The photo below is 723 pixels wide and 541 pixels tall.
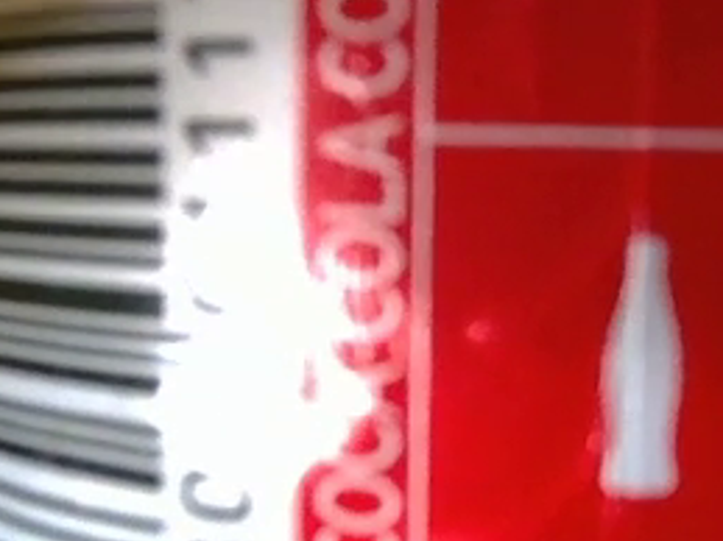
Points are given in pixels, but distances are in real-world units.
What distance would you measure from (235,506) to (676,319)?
0.022 metres

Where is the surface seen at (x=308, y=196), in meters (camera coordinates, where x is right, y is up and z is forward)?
(-0.002, 0.003, 0.049)

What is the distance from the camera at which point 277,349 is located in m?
0.050

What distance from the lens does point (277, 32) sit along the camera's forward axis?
49 millimetres

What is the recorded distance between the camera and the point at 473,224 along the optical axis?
0.156 ft

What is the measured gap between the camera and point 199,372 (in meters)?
0.051

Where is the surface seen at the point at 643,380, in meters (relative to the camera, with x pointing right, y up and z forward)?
(0.012, -0.005, 0.046)

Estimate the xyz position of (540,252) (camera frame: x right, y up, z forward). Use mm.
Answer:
(8, 1, 47)

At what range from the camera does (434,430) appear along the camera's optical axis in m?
0.048

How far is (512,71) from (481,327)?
11 mm

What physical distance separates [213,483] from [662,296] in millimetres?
22

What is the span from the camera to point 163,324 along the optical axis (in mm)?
52

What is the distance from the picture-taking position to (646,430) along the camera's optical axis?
4.6 cm

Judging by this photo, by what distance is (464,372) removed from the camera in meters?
0.048

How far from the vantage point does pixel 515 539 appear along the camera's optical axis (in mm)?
48
